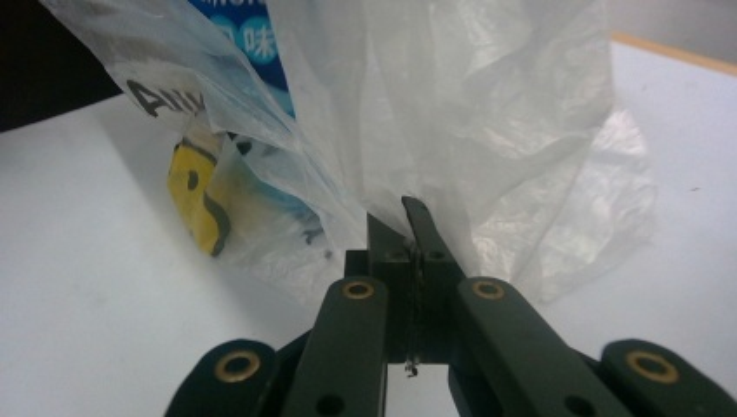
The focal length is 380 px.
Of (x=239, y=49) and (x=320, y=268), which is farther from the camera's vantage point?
(x=320, y=268)

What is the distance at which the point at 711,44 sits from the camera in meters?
1.252

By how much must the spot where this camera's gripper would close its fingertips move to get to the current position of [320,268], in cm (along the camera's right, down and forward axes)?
(-3.2, 2.3, 7.2)

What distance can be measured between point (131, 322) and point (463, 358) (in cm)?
16.8

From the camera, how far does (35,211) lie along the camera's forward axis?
0.234 metres

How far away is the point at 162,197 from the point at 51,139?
13.7 cm

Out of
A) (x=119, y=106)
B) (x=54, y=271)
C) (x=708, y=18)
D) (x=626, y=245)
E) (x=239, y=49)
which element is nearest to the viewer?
(x=239, y=49)

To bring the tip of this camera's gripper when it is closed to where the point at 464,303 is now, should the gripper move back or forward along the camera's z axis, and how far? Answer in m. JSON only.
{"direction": "back", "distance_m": 0.045}

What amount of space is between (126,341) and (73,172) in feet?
0.501

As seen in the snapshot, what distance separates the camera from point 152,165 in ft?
0.831

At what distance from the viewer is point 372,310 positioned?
0.066m

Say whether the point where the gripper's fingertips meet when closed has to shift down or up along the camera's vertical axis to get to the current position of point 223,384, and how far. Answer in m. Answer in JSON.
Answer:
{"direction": "down", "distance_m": 0.017}

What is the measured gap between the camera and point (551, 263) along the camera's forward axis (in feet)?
0.572

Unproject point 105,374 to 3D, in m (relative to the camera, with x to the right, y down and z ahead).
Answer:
(-0.111, 0.071, 0.159)

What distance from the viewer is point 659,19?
4.344 ft

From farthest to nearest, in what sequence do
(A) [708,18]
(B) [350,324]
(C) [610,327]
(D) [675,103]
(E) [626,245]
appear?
(A) [708,18] → (D) [675,103] → (E) [626,245] → (C) [610,327] → (B) [350,324]

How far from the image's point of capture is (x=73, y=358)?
0.542 feet

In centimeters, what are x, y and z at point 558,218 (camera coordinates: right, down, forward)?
(9.6, 0.5, 18.8)

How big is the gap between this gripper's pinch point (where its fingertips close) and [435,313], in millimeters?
39

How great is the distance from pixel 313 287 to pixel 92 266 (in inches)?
4.85

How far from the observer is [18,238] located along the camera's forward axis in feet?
0.717

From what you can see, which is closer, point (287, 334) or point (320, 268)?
point (287, 334)

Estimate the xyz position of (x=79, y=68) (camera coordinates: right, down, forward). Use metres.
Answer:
(-0.250, -0.121, 0.324)

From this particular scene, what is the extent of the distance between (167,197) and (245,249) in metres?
0.075

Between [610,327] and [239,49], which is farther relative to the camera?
[610,327]

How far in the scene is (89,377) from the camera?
159 millimetres

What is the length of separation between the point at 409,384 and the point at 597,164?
16.2cm
